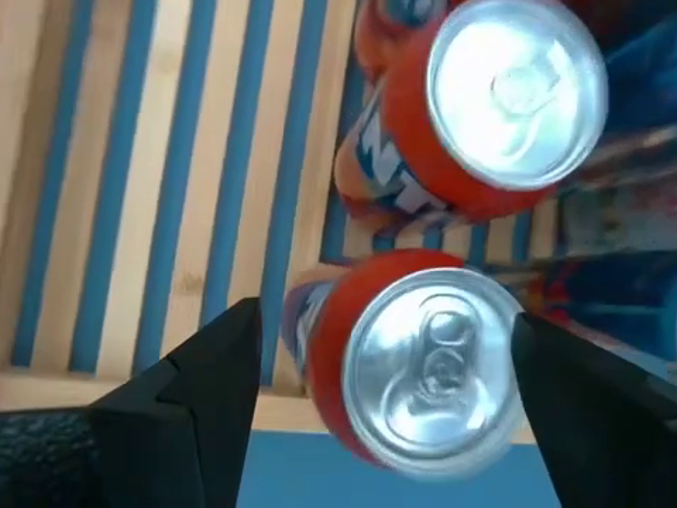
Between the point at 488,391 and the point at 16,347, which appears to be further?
the point at 16,347

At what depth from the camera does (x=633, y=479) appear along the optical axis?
0.220ft

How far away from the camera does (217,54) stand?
0.729 ft

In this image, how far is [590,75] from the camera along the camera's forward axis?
0.416 feet

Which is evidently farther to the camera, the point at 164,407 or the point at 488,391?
the point at 488,391

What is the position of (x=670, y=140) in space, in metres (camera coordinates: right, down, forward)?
(0.111, -0.038, 0.146)

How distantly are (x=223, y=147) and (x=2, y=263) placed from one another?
0.102 meters

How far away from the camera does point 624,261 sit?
150 mm

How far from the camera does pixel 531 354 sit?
0.095 meters

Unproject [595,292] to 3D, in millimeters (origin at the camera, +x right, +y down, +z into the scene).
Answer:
(88, 13, 152)

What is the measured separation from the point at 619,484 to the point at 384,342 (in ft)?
0.168

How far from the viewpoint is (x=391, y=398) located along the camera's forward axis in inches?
4.05

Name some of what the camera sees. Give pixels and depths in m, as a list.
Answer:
- red can (425, 363): 0.105 m

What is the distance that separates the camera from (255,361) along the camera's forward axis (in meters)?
0.091

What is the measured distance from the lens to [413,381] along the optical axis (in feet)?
0.343

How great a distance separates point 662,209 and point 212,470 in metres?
0.209

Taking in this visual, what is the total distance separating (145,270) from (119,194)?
0.121 ft

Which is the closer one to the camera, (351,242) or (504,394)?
(504,394)
